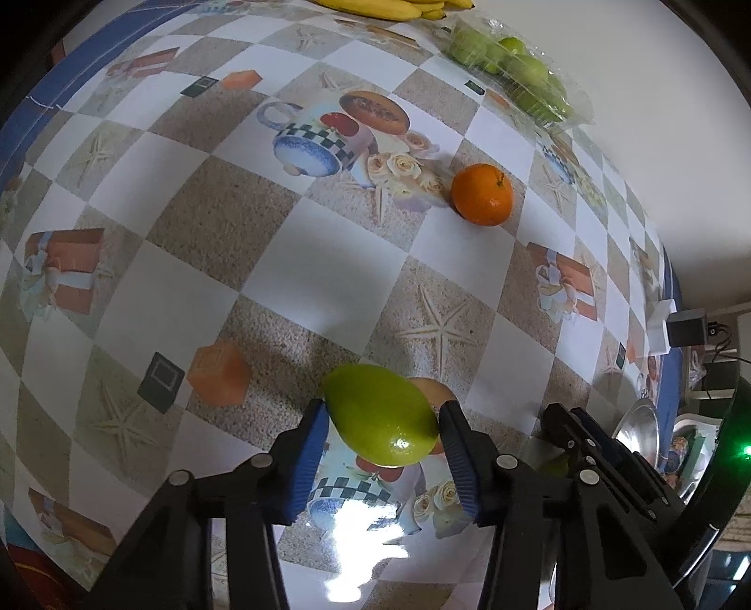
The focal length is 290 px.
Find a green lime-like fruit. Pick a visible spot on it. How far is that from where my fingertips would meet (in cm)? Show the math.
Where the fingertips would meet: at (380, 405), depth ≈ 13.1 cm
Green lime-like fruit: at (380, 420), depth ≈ 10.4 cm
Forward = object depth - fingertip depth = 10.4 - 13.1 = -2.7 cm
Right of the fingertips ≈ 0.0 cm
Down from the fingertips ≈ -0.1 cm
Total distance = sqrt(forward^2 + right^2 + down^2) = sqrt((-2.7)^2 + 0.0^2 + (-0.1)^2) = 2.7 cm
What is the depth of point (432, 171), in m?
0.168
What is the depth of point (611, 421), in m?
0.215
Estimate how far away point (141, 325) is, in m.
0.106
